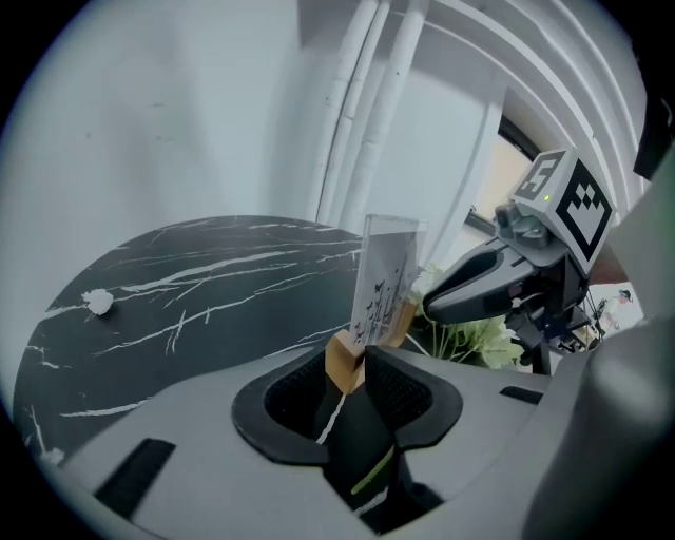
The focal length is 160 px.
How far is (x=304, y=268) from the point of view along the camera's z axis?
0.867ft

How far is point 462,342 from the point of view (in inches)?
6.93

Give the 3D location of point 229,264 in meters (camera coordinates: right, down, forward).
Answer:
(-0.175, -0.009, 0.226)

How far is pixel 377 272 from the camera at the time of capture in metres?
0.103

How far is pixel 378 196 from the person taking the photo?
2.457 feet

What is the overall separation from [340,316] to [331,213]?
1.801 ft

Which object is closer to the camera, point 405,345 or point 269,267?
point 405,345

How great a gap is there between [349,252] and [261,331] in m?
0.252

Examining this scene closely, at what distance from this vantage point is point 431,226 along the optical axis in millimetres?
814

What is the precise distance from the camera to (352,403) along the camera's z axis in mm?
114

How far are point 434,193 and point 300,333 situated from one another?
90.3 centimetres

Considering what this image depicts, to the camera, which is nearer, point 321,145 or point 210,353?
point 210,353

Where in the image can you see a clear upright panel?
(382, 276)

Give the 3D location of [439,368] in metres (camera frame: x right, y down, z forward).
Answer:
(0.053, 0.052, 0.068)

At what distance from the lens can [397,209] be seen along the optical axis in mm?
779

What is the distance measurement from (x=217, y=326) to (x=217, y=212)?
1.666 feet

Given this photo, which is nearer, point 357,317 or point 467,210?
point 357,317

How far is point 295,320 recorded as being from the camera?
6.96 inches
